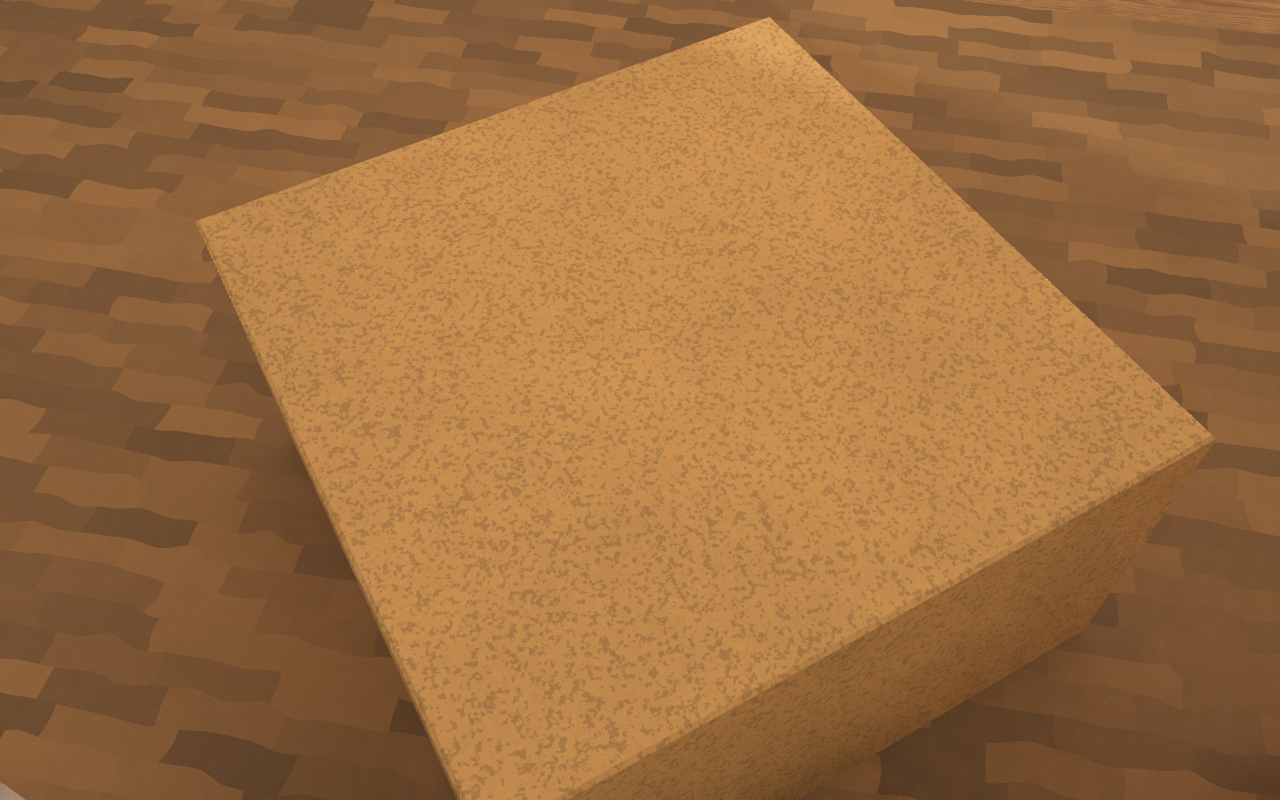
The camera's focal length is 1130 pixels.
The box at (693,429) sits 20 cm from the camera.
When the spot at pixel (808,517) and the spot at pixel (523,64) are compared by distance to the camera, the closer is the spot at pixel (808,517).
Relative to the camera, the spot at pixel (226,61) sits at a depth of 40 cm.
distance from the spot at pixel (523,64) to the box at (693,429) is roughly 23 cm
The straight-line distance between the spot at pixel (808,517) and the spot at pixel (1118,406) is 6 cm.
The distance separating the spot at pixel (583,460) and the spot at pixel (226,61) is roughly 27 cm.
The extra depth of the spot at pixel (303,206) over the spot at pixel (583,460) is 4 cm.
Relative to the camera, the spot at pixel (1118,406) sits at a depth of 21 cm.
